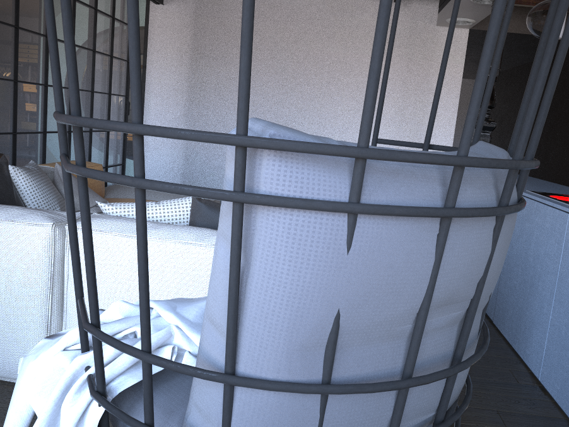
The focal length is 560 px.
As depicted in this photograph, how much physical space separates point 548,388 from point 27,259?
7.47 ft

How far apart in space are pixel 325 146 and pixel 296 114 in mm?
6628

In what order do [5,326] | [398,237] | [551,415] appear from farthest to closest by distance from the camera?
1. [551,415]
2. [5,326]
3. [398,237]

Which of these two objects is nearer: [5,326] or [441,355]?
[441,355]

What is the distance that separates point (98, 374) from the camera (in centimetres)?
76

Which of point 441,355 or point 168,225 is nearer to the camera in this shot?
point 441,355

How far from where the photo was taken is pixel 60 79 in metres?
0.77

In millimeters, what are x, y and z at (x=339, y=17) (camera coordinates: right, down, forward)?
(670, -2398, 6834)

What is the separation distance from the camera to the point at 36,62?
14.2ft

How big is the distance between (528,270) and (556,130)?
17.6ft

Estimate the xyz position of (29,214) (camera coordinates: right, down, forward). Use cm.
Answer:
(-97, 0, 216)

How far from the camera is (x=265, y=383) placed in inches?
24.3

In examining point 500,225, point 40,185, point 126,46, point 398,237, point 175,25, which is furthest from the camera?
point 175,25

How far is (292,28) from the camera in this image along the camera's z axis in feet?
22.7

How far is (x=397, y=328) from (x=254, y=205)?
0.75ft

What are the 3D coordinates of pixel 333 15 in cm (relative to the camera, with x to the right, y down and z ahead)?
(60, -243, 684)

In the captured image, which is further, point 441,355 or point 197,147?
point 197,147

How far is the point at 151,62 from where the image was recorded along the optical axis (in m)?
7.13

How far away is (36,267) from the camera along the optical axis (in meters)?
2.11

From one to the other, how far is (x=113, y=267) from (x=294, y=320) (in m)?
1.60

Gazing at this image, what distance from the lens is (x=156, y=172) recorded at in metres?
7.35

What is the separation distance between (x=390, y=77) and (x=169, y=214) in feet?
16.8

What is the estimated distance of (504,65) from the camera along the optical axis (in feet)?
31.4
